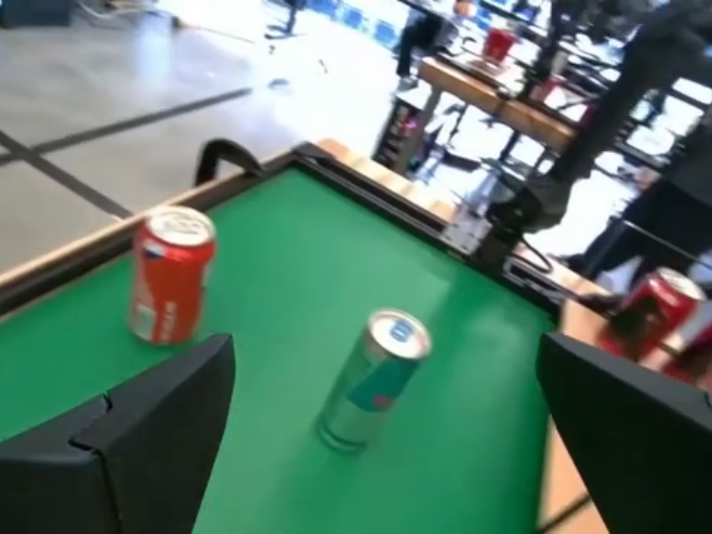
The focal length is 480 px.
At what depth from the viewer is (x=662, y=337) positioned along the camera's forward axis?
23.59 inches

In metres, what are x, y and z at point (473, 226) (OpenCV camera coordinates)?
(0.199, -0.068, 0.820)

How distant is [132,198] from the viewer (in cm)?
178.8

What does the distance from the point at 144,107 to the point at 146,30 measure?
1.341 metres

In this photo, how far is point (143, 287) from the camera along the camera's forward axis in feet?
1.300

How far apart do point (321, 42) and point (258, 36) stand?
54.8 centimetres

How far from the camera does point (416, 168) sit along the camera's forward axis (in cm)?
250.9

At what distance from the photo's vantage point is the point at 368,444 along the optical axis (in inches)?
17.95

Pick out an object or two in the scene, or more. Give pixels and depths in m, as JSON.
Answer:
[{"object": "red can", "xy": [172, 275], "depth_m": 0.384}, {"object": "silver can", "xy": [374, 377], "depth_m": 0.371}]

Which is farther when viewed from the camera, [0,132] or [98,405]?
[0,132]

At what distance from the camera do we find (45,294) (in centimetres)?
44.3

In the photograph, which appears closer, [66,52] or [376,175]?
[376,175]

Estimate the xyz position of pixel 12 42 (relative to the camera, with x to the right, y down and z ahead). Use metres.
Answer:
(-1.781, -1.165, 2.431)

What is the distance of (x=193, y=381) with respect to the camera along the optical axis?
83mm

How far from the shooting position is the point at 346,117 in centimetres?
337.0

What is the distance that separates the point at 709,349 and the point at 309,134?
2.580 m

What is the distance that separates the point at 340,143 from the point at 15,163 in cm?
140.0

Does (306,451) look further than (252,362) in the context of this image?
No
